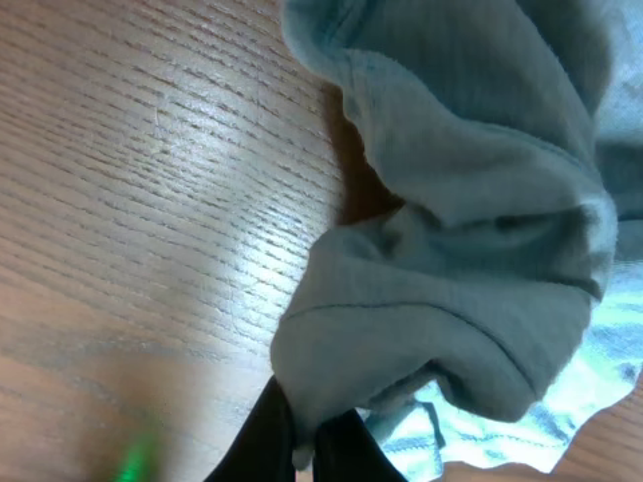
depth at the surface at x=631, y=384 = 17.3 centimetres.
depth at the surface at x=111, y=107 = 12.3 centimetres.
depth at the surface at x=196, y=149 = 13.0 centimetres.
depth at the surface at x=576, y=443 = 21.3 centimetres.
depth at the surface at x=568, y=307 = 11.6 centimetres.
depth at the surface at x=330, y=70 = 11.3 centimetres.
